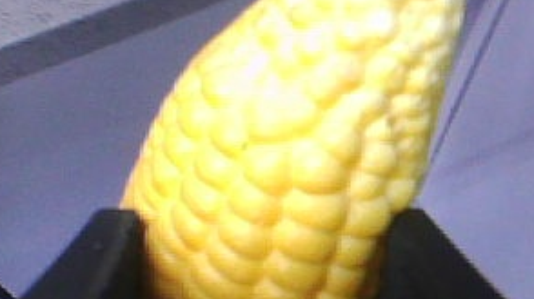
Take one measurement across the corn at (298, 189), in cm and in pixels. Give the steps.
Actual size ≈ 3.4 cm
Edge pixels: (143, 145), (391, 216)
Size in the image = √((391 − 143)² + (216 − 145)²) = 258 px
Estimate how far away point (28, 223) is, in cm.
72.0
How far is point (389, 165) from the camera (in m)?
0.106
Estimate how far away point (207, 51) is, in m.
0.117
